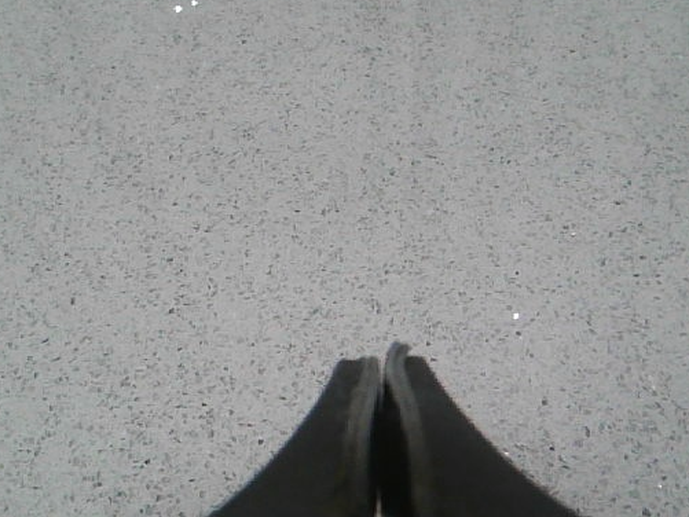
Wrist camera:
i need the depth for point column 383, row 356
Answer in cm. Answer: 30.1
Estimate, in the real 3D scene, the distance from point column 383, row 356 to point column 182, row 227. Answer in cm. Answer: 12.7
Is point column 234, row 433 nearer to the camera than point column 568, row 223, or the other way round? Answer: point column 234, row 433
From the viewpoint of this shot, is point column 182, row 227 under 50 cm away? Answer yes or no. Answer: Yes.
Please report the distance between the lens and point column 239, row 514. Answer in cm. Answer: 7.2
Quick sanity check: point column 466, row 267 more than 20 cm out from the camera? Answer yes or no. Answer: Yes.
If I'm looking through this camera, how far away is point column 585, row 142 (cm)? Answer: 36.3
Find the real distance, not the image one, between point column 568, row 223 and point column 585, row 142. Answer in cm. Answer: 5.8
